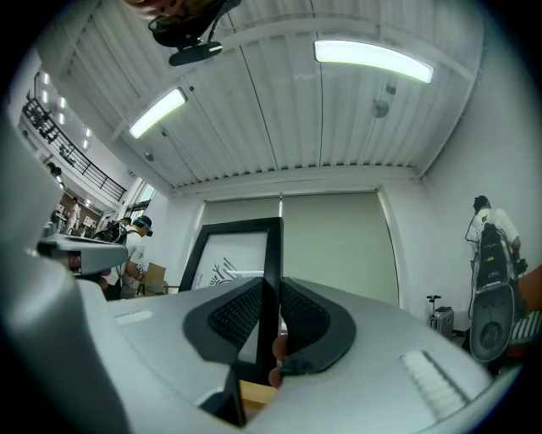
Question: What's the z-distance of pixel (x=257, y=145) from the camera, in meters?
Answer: roughly 1.768 meters

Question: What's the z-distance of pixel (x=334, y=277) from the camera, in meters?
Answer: roughly 1.496 meters

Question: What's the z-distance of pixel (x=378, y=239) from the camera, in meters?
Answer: roughly 1.532 meters

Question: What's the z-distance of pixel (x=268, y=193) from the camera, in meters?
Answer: roughly 2.302 meters

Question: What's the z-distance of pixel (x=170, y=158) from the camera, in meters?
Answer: roughly 1.989 meters

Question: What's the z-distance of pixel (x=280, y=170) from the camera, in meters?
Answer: roughly 2.187 meters

